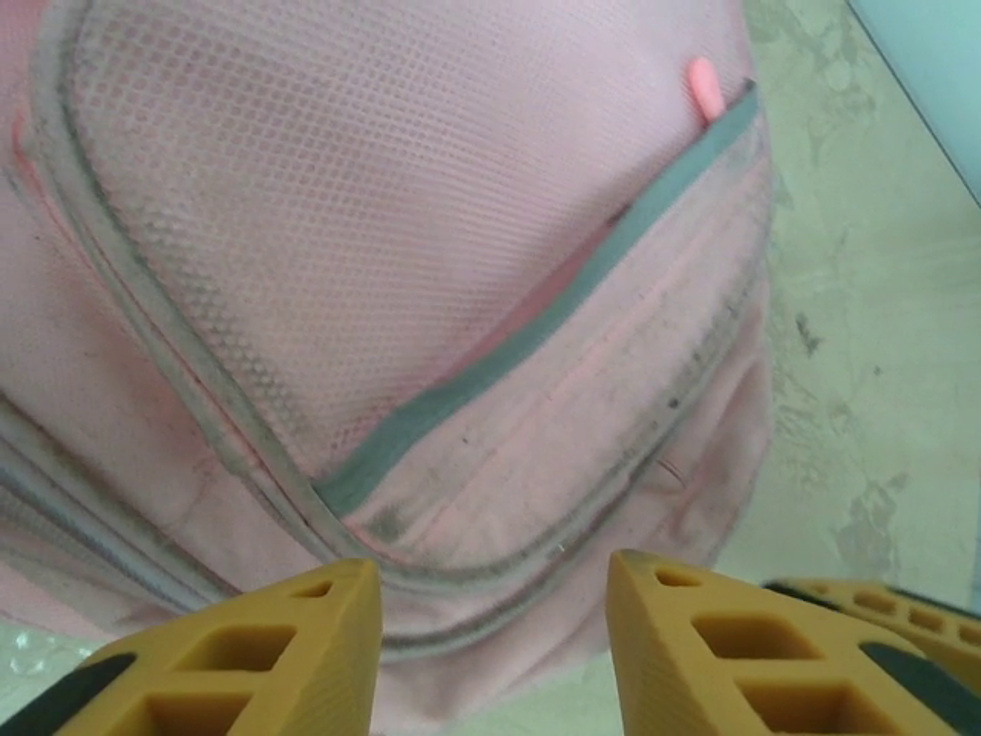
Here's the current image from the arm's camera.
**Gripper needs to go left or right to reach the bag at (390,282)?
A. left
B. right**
A

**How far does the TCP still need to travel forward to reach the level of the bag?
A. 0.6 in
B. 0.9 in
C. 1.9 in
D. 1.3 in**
C

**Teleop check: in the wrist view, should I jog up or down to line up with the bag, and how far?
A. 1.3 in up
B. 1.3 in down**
A

